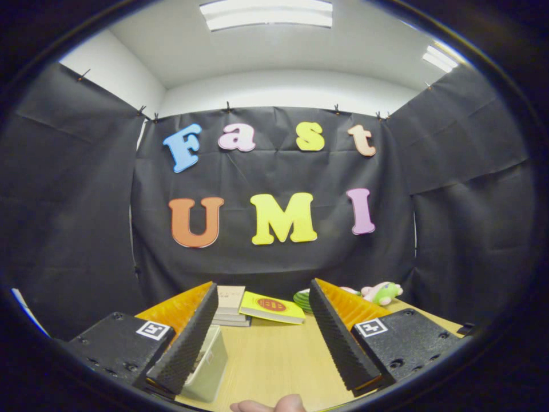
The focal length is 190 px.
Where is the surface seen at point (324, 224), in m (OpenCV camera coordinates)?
(0.282, 0.114, 1.022)

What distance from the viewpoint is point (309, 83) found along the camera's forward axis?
1.46 metres

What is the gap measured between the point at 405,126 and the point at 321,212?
1.02 metres

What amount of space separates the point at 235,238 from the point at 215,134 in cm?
80.3

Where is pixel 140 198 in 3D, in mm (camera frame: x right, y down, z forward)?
(-855, -68, 987)

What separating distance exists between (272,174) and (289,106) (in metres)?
0.70

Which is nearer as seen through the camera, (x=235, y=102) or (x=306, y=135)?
(x=306, y=135)

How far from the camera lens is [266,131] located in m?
1.16

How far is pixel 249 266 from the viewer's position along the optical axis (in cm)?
94.8

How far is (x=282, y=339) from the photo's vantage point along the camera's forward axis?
0.48 meters

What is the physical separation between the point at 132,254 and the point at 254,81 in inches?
80.33

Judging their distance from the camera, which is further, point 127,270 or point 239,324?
point 127,270

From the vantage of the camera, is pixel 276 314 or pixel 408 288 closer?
pixel 276 314

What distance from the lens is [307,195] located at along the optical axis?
105.3cm

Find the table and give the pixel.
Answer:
[273, 366]

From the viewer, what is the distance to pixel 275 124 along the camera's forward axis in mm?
1171

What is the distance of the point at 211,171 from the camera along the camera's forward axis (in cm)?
108.1

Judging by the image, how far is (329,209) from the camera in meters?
1.05
